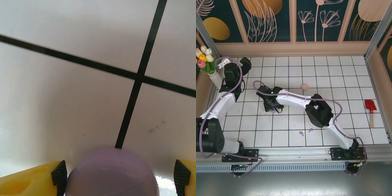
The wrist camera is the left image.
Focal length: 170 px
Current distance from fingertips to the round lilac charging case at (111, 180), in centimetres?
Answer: 0.9 centimetres.
